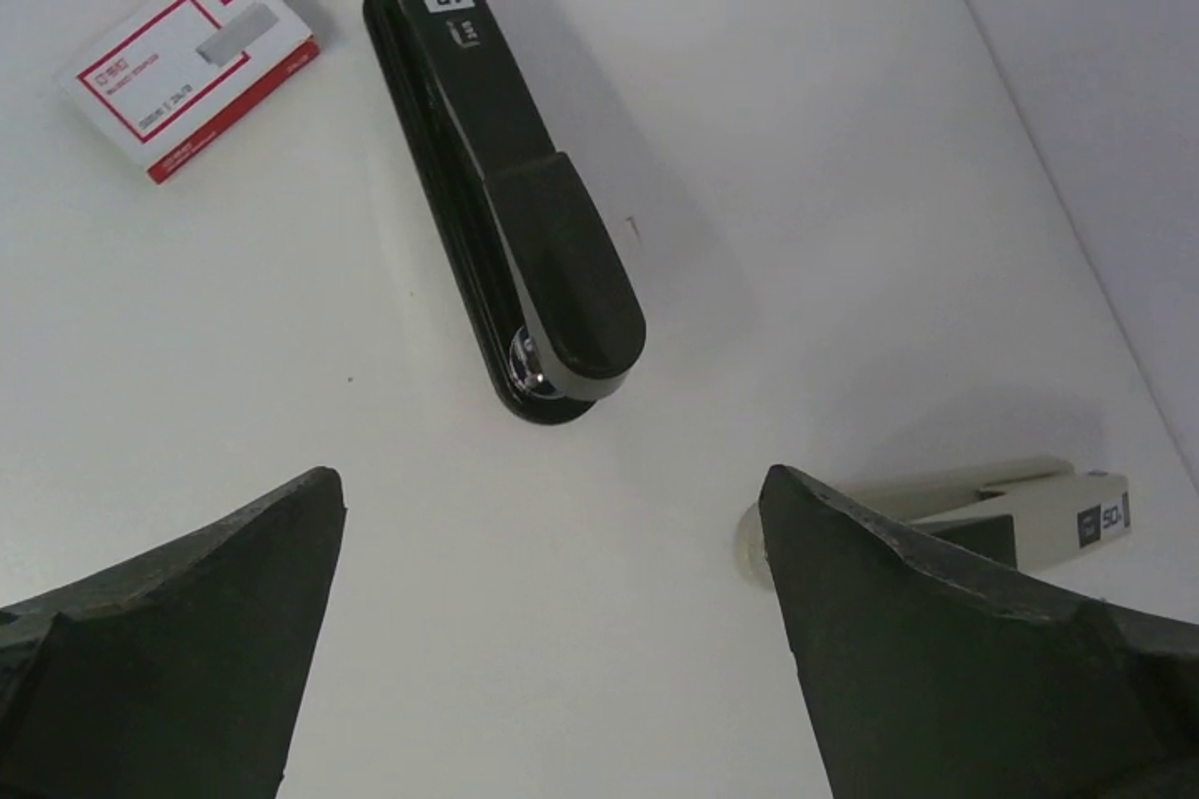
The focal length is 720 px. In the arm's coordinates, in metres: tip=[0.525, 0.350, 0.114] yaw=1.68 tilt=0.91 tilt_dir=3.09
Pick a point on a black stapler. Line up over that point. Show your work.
Black stapler: at (540, 275)
Going straight down, the gripper lands at: (491, 449)
Offset right in the picture ≈ 0.007 m
Offset up in the picture ≈ 0.052 m
Picture right, in the arm's axes = (cos(yaw), sin(yaw)) = (cos(1.68), sin(1.68)) = (-0.109, 0.994)
Picture up, in the arm's axes = (-sin(yaw), cos(yaw)) = (-0.994, -0.109)
Move = offset right × picture right + offset up × picture up = 0.007 × (-0.109, 0.994) + 0.052 × (-0.994, -0.109) = (-0.052, 0.001) m
Target = tip + move = (0.525, 0.350) + (-0.052, 0.001) = (0.473, 0.351) m
Length of the move = √((-0.052)² + 0.001²) = 0.052 m
Lined up already (within 0.02 m)? 0.052 ≥ 0.02, so no
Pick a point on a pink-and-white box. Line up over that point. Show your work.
Pink-and-white box: at (177, 74)
Going straight down, the gripper lands at: (491, 449)
Offset right in the picture ≈ -0.098 m
Offset up in the picture ≈ 0.118 m
Picture right, in the arm's axes = (cos(yaw), sin(yaw)) = (cos(1.68), sin(1.68)) = (-0.109, 0.994)
Picture up, in the arm's axes = (-sin(yaw), cos(yaw)) = (-0.994, -0.109)
Move = offset right × picture right + offset up × picture up = -0.098 × (-0.109, 0.994) + 0.118 × (-0.994, -0.109) = (-0.107, -0.110) m
Target = tip + move = (0.525, 0.350) + (-0.107, -0.110) = (0.418, 0.240) m
Length of the move = √((-0.107)² + (-0.110)²) = 0.153 m
Lined up already (within 0.02 m)? 0.153 ≥ 0.02, so no
